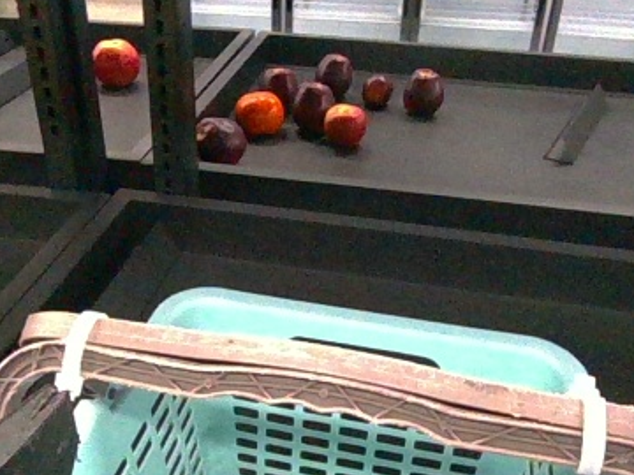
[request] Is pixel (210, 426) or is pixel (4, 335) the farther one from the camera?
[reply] Pixel (4, 335) is more distant.
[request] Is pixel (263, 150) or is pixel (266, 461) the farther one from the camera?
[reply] Pixel (263, 150) is more distant.
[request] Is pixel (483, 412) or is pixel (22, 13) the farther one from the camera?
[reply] Pixel (22, 13) is more distant.
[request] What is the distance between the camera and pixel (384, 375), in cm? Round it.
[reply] 26 centimeters, roughly.
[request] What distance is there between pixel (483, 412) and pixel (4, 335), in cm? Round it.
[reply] Roughly 51 centimeters in a straight line.
